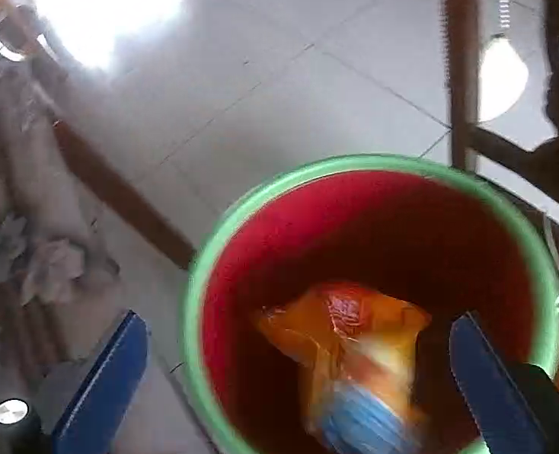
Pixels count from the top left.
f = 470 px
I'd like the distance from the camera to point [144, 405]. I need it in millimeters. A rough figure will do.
231mm
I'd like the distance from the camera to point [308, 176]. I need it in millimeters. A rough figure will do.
350mm
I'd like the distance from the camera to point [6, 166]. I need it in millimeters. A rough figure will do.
375mm
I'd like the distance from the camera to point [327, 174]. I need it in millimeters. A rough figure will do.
350mm
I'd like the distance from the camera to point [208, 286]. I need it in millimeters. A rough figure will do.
326mm
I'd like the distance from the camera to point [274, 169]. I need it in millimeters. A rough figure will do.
1264mm
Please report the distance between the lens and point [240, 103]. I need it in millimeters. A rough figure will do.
1441mm
